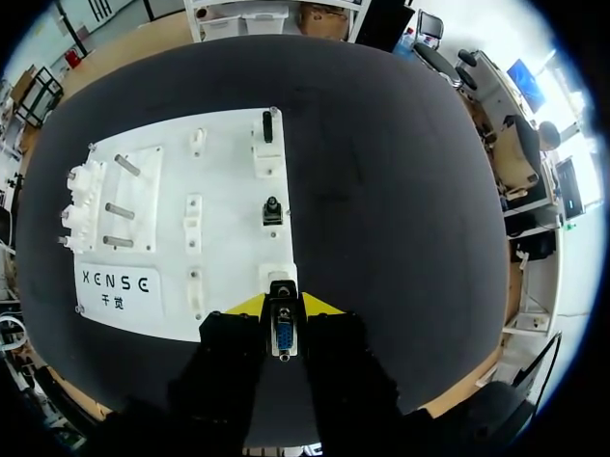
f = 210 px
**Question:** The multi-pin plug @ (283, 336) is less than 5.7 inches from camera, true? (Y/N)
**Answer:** Y

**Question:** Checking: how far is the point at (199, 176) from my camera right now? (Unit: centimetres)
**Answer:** 18.4

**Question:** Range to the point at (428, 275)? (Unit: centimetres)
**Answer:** 22.2

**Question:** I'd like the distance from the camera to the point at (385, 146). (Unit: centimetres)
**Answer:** 23.8

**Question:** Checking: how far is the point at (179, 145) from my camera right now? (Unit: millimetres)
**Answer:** 185

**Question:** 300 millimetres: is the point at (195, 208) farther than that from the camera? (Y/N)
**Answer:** N

